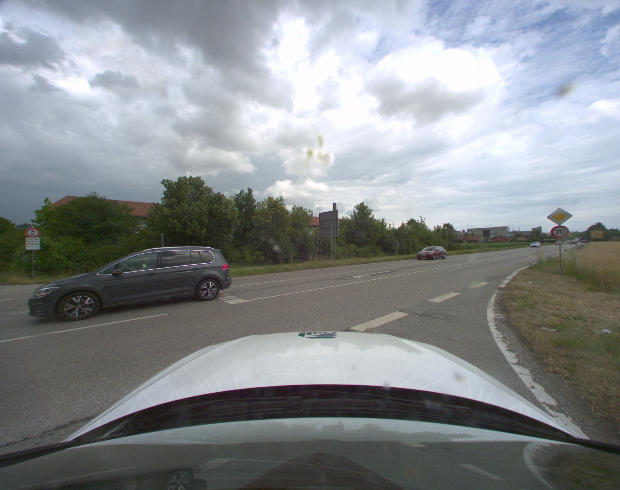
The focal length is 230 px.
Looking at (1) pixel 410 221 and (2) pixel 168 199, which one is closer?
(2) pixel 168 199

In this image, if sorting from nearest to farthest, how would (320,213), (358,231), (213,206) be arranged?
(213,206), (320,213), (358,231)

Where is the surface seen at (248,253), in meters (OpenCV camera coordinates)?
(-6.43, 0.96, 22.50)

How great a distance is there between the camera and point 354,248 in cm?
3202

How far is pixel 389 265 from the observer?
18426 mm

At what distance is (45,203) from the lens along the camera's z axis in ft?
74.3

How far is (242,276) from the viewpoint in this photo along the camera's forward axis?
1394 centimetres

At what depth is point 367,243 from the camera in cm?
3672

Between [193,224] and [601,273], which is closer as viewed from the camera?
[601,273]

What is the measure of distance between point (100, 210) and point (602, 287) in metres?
33.0

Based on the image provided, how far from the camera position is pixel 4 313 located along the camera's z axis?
632cm

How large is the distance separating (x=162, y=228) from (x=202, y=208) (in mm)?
3491

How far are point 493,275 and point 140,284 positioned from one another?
13.5 metres

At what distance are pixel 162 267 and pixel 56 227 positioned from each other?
870 inches

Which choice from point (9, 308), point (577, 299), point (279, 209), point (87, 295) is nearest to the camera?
point (87, 295)

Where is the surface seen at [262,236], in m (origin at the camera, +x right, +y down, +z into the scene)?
(-5.71, -0.74, 25.63)

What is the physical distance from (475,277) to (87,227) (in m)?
31.6

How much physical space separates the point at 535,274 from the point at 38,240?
93.1 ft

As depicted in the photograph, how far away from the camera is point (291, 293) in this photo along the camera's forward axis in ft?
25.8

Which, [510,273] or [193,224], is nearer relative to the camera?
[510,273]

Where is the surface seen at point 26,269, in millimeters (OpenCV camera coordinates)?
(-18423, 1649, 14858)

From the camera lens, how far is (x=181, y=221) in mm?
19471

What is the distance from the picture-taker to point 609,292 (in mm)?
7286
